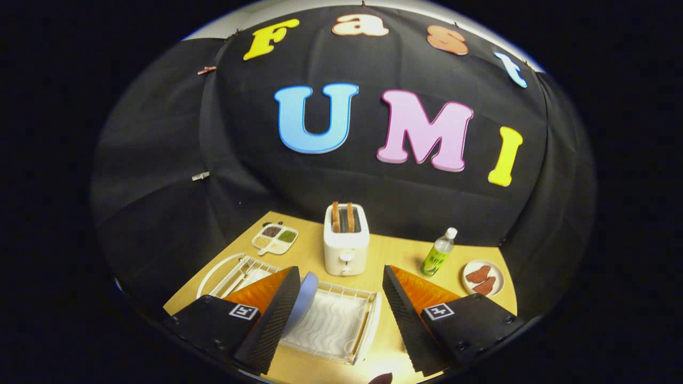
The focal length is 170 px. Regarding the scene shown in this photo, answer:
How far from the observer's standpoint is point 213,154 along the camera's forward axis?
67.3cm

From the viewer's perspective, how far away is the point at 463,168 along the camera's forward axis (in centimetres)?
55.5

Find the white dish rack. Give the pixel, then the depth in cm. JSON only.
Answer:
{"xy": [333, 324], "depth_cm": 31.5}

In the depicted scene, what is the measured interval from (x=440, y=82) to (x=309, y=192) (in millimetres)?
737

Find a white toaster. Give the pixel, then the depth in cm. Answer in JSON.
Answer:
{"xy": [346, 240], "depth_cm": 42.3}

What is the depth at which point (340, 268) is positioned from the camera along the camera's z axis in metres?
0.450

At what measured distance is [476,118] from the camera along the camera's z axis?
1.483 ft

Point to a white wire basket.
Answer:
(235, 273)

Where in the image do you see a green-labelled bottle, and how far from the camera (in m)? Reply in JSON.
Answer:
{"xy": [438, 253], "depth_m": 0.413}

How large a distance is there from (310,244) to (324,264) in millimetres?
117

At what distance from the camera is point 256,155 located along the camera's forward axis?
682 mm

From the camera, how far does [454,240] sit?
0.701m

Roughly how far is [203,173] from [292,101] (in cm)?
59.9

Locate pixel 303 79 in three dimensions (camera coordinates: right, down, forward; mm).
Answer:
(-160, -519, 495)

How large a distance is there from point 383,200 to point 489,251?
0.568 metres

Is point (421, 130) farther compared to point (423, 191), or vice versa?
point (423, 191)

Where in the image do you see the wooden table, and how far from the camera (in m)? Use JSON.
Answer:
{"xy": [394, 256], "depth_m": 0.565}

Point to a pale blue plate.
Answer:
(303, 302)

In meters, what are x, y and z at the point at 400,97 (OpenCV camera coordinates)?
(0.188, -0.398, 0.484)

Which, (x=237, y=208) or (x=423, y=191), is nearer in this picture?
(x=423, y=191)

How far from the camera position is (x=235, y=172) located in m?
0.732

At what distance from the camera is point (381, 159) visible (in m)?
0.605

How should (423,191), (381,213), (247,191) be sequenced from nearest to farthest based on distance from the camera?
(423,191), (381,213), (247,191)
